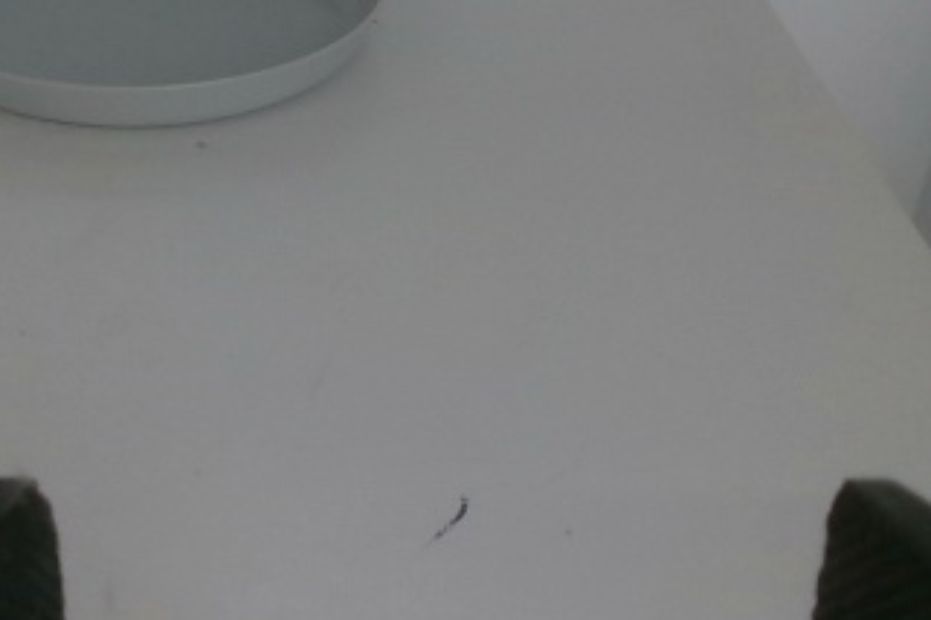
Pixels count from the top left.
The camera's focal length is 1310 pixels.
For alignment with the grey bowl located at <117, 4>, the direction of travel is left.
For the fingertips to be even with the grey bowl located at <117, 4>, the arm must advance 418 millimetres.
